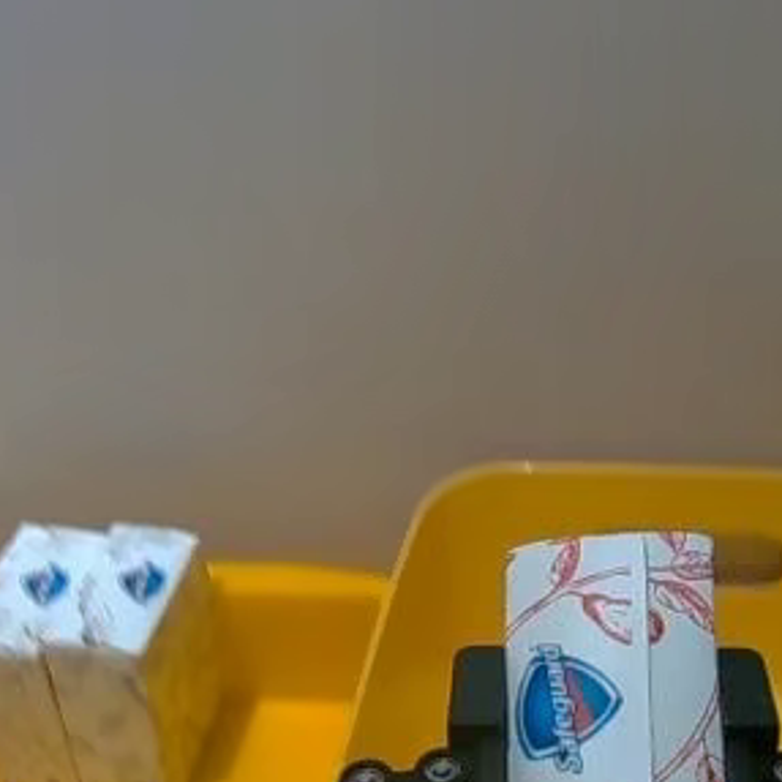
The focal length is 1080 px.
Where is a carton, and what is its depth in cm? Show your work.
Pixel: (608, 745)
Endpoints: (509, 726), (724, 718)
Apparent size = sqrt((724 - 509)**2 + (726 - 718)**2) = 215 px
Physical size ~ 3.1 cm
Distance = focal length * physical size / apparent size = 1080 * 3.1 / 215 = 15.6 cm
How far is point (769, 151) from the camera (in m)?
0.33
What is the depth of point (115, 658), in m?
0.36
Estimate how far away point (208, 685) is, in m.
0.44
